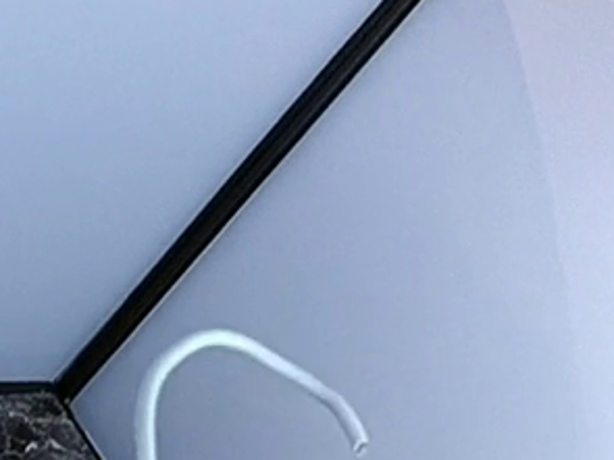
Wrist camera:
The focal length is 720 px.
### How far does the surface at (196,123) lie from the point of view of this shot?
Approximately 86.9cm.

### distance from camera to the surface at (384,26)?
Approximately 96.0cm.

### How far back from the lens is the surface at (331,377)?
Approximately 92.2cm.

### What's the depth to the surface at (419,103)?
Approximately 93.9cm.

